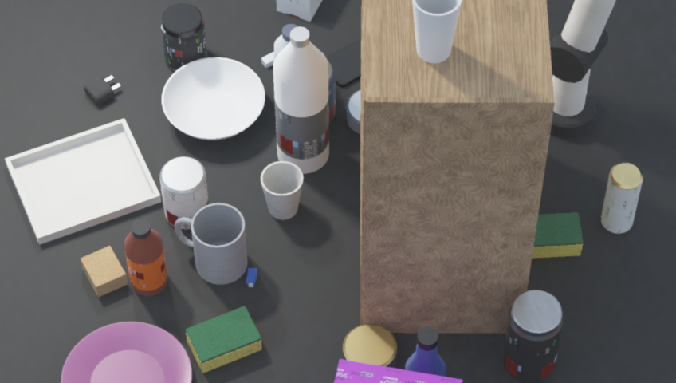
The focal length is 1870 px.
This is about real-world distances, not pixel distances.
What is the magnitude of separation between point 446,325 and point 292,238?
307 mm

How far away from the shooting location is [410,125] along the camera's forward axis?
8.318ft

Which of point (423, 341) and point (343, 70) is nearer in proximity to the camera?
point (423, 341)

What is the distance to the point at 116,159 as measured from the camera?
3174 millimetres

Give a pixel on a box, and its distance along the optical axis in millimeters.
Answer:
(104, 271), 3008 millimeters

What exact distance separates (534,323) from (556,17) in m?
0.757

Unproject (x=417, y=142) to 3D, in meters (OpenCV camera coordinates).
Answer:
(0.109, -0.067, 2.566)

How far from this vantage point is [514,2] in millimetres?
2596

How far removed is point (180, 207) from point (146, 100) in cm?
29.2

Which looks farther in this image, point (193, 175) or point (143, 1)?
point (143, 1)

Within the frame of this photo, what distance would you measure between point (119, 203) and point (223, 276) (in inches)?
9.45

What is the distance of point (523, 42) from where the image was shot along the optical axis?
100.55 inches

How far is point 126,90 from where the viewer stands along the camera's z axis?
3264 mm

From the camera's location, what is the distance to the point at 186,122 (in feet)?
10.535

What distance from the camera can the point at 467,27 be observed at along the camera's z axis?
2570mm

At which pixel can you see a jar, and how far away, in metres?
(532, 336), 2.810 metres

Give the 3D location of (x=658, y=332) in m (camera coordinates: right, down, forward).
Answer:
(0.510, 0.224, 2.975)

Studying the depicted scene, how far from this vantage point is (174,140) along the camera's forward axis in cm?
320.0

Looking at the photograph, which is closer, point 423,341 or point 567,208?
point 423,341
